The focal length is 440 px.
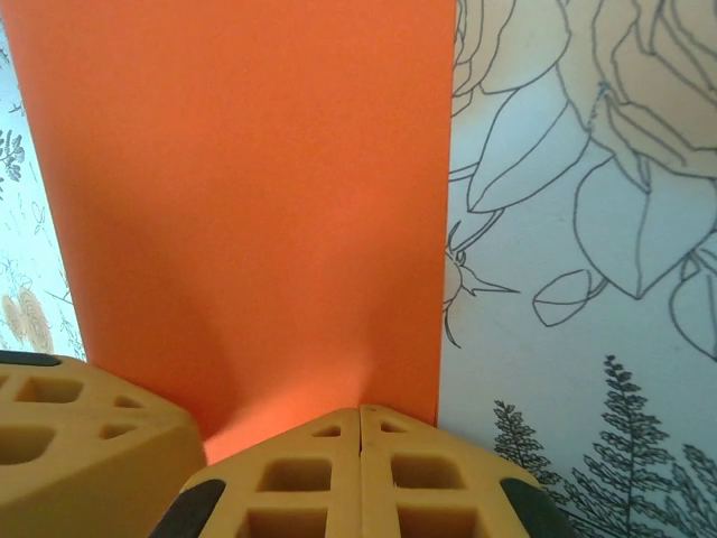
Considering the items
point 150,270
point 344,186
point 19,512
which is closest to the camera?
point 19,512

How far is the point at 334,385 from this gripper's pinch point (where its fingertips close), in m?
0.01

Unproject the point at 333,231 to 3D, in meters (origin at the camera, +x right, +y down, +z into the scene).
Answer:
(-0.005, -0.007, 0.083)

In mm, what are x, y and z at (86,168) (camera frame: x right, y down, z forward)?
(-62, -23, 100)

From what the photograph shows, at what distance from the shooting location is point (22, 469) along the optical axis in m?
0.06

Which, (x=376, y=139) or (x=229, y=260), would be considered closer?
(x=376, y=139)

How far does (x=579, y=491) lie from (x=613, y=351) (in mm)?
25

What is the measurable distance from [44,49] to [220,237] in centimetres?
5.6

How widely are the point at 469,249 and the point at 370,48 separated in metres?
0.04

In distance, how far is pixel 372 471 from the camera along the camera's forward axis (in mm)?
66

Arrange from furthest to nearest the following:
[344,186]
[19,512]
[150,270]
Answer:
[150,270], [344,186], [19,512]

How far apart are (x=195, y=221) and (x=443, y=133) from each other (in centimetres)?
6.0

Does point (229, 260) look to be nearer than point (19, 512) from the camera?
No

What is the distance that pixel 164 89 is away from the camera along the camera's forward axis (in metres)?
0.09

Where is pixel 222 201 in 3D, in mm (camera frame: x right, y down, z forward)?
(-29, -14, 94)

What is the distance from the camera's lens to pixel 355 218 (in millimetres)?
80

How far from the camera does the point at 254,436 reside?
0.368 ft

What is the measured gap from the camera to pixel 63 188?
0.341ft

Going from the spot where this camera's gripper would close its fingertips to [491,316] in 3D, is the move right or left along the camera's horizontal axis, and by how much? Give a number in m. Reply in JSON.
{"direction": "right", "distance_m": 0.020}

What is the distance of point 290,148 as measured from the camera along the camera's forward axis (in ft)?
0.27

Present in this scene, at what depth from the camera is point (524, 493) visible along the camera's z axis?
60mm

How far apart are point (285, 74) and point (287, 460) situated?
0.218ft

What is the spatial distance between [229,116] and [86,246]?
0.164 feet

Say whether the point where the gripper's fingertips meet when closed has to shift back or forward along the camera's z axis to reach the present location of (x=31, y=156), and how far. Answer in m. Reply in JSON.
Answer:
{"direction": "forward", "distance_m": 0.082}

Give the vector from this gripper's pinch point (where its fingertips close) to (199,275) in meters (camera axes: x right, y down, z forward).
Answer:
(-0.038, -0.032, 0.010)

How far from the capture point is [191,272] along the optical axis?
0.10 m
